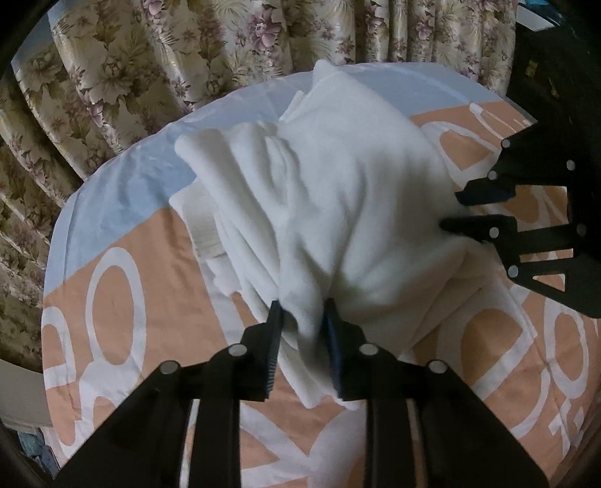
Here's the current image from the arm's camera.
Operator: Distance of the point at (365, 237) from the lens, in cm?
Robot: ~12.5 cm.
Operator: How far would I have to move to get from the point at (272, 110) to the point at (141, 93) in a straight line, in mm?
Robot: ~435 mm.
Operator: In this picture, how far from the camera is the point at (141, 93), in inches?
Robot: ~15.4 in.
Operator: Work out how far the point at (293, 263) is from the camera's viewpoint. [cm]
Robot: ~11.3 cm.
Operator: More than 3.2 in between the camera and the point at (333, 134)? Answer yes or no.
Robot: Yes.
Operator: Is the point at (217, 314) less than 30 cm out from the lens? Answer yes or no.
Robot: Yes.
